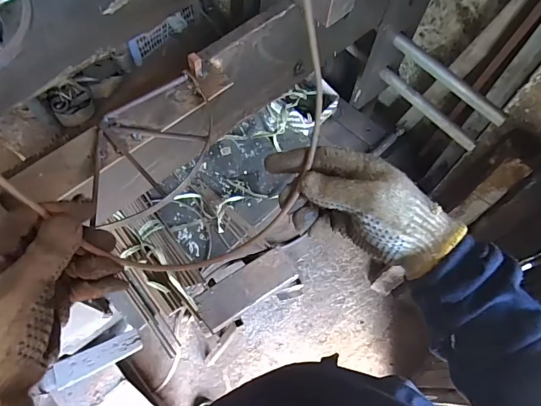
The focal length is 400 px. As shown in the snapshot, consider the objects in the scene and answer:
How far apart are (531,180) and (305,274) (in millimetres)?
705

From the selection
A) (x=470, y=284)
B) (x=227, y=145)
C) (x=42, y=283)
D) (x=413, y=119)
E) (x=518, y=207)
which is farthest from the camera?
(x=413, y=119)

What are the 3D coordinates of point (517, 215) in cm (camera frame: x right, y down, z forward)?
(55.9, 2.8, 91.7)

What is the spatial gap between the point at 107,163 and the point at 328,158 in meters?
0.222

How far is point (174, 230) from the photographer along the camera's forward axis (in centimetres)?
97.2

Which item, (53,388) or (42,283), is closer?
(42,283)

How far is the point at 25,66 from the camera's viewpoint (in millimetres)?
614

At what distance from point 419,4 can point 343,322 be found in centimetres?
90.7

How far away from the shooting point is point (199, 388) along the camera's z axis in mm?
1199

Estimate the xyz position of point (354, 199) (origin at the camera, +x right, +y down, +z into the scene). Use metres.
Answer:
(0.067, -0.002, 0.319)

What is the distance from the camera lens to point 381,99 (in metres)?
1.403

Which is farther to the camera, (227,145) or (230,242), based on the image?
(227,145)

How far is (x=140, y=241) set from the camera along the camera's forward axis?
94.0cm

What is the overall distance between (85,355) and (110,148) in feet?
2.470

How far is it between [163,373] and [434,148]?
1.081 metres

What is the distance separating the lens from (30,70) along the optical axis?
623mm

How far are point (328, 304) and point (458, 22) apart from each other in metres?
0.874

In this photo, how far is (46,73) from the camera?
0.644m

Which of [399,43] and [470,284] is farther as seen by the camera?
[399,43]

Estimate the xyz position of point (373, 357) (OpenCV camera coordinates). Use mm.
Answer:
(311, 467, 1225)

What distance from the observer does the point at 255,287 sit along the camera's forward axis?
1.023m

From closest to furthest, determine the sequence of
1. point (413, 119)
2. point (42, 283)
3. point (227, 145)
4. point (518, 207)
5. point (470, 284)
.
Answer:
point (42, 283), point (470, 284), point (518, 207), point (227, 145), point (413, 119)

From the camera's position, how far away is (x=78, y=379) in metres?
0.957
